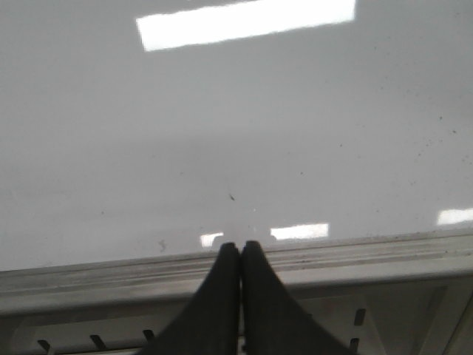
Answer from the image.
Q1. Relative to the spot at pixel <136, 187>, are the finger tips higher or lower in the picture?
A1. lower

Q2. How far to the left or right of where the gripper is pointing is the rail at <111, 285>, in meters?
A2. 0.062 m to the left

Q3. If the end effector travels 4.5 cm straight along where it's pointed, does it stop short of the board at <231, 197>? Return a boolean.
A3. true

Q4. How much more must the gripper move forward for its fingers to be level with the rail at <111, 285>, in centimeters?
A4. around 4.9 cm

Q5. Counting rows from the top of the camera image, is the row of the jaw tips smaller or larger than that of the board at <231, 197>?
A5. larger

